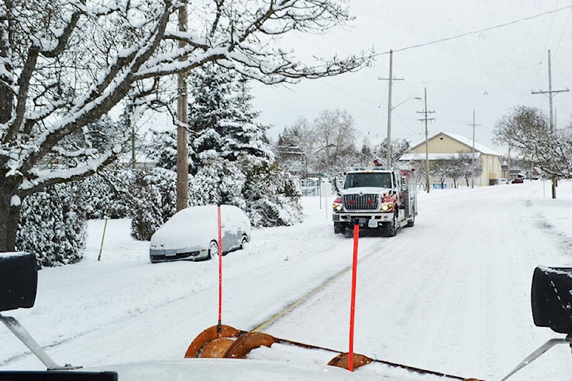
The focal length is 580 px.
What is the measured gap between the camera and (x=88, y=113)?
10966 millimetres

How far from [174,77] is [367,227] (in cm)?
966

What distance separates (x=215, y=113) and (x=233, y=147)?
88.0 inches

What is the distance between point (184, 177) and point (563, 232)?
13.3 m

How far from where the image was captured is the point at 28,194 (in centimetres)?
1212

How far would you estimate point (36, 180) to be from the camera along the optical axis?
11975mm

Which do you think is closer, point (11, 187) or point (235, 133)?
point (11, 187)

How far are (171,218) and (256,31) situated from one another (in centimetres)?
714

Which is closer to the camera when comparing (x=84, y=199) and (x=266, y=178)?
(x=84, y=199)

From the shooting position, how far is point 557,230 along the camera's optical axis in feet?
68.8

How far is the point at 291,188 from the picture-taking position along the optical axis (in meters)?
28.9

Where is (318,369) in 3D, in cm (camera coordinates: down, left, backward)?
(84, -15, -268)

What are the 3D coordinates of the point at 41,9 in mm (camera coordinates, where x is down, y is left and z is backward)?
(-3245, 4385, -10679)

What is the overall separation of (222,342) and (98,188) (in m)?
22.1

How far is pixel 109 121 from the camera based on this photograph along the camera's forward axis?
14067mm

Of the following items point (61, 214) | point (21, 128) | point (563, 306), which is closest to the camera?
point (563, 306)

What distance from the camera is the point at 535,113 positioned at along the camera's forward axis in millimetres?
62823

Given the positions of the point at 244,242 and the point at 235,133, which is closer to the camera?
the point at 244,242

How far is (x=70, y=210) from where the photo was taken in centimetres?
1640

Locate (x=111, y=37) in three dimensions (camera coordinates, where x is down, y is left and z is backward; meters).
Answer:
(-3.12, 3.54, -12.06)

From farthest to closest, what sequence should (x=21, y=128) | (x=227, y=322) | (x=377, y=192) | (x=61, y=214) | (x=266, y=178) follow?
(x=266, y=178)
(x=377, y=192)
(x=61, y=214)
(x=21, y=128)
(x=227, y=322)

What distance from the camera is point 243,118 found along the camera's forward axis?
3369 centimetres

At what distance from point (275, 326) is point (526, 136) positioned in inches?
1813
